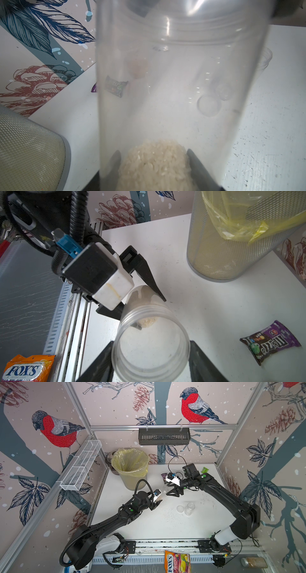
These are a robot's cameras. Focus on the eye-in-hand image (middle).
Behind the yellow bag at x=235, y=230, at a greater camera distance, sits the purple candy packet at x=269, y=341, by 6.5 cm.
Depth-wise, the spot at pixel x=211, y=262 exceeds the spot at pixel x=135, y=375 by 23.1 cm.
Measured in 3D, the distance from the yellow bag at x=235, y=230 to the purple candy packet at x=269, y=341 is 27.0 cm.
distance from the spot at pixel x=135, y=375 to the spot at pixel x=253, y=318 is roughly 38.1 cm
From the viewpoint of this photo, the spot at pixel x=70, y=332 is 35.4 cm away.
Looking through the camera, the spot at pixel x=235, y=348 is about 28.5 cm away.
